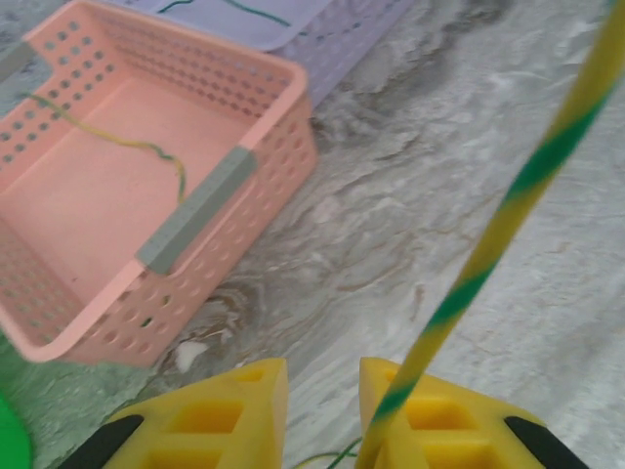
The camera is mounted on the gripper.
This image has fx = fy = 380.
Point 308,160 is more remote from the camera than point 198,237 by 6.6 centimetres.
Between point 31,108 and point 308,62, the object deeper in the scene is point 31,108.
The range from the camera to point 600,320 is 20.1 centimetres.
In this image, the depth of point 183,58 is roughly 31.3 centimetres.
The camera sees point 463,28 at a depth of 33.2 centimetres.
